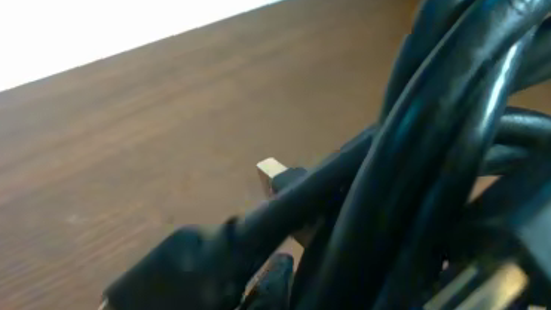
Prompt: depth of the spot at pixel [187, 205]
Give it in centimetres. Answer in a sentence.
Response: The camera sees the spot at pixel [187, 205] at a depth of 45.0 cm.

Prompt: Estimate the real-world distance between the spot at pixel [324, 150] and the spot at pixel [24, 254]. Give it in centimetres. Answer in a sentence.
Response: Measured point to point, the spot at pixel [324, 150] and the spot at pixel [24, 254] are 27.6 cm apart.

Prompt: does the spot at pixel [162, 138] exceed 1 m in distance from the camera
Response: no

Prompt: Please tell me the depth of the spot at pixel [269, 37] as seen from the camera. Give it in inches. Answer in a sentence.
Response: Seen from the camera, the spot at pixel [269, 37] lies at a depth of 25.9 in.

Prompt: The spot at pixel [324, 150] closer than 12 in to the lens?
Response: no

